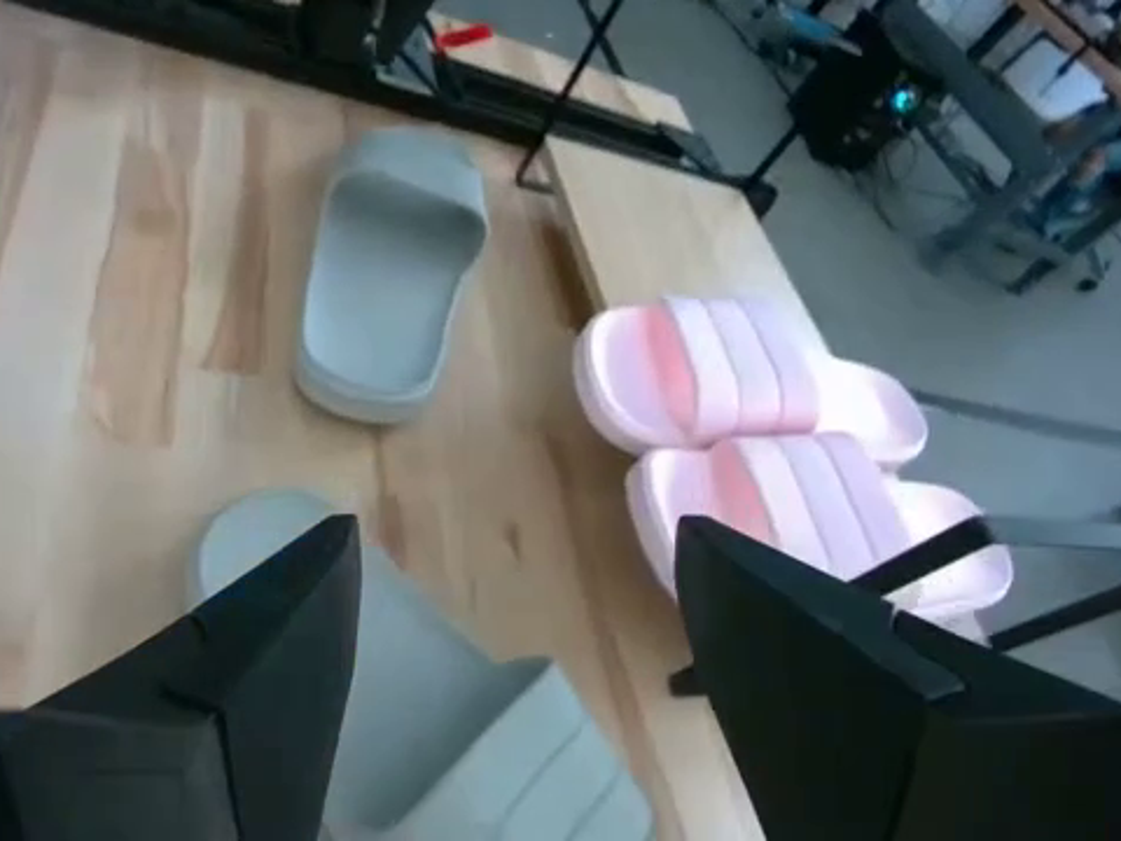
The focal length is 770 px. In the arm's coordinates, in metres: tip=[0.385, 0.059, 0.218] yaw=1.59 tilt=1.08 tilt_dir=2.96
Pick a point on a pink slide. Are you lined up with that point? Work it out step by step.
Pink slide: at (694, 370)
Spot straight below the gripper: (268, 840)
Error right in the picture ≈ 0.170 m
Error up in the picture ≈ 0.217 m
Picture right, in the arm's axes = (cos(yaw), sin(yaw)) = (cos(1.59), sin(1.59)) = (-0.019, 1.000)
Picture up, in the arm's axes = (-sin(yaw), cos(yaw)) = (-1.000, -0.019)
Move = error right × picture right + error up × picture up = 0.170 × (-0.019, 1.000) + 0.217 × (-1.000, -0.019) = (-0.220, 0.166) m
Goal = tip + move = (0.385, 0.059) + (-0.220, 0.166) = (0.165, 0.225) m
Length of the move = √((-0.220)² + 0.166²) = 0.276 m
Lined up (within 0.02 m)? 0.276 ≥ 0.02, so no
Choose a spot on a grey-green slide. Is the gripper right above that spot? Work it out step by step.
Grey-green slide: at (405, 230)
Spot straight below the gripper: (268, 840)
Error right in the picture ≈ 0.022 m
Error up in the picture ≈ 0.334 m
Picture right, in the arm's axes = (cos(yaw), sin(yaw)) = (cos(1.59), sin(1.59)) = (-0.019, 1.000)
Picture up, in the arm's axes = (-sin(yaw), cos(yaw)) = (-1.000, -0.019)
Move = error right × picture right + error up × picture up = 0.022 × (-0.019, 1.000) + 0.334 × (-1.000, -0.019) = (-0.334, 0.016) m
Goal = tip + move = (0.385, 0.059) + (-0.334, 0.016) = (0.051, 0.075) m
Length of the move = √((-0.334)² + 0.016²) = 0.334 m
Lined up (within 0.02 m)? 0.334 ≥ 0.02, so no
